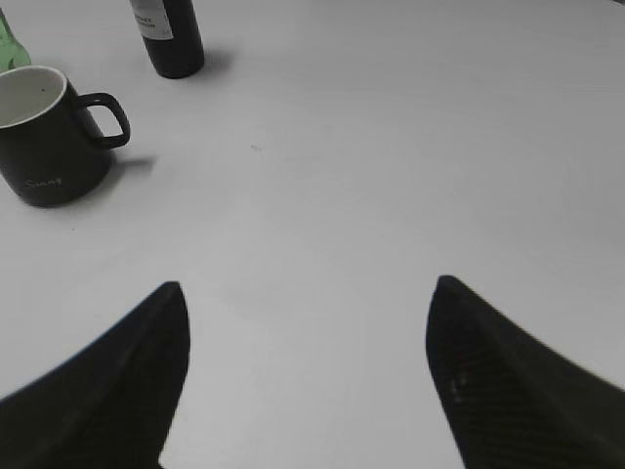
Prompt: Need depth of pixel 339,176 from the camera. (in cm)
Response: Roughly 43.0 cm from the viewpoint.

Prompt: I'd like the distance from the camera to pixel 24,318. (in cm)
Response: Maybe 35.7 cm.

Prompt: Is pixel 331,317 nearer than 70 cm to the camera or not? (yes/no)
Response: Yes.

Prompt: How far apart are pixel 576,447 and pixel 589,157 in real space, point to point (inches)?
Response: The distance is about 17.0 in.

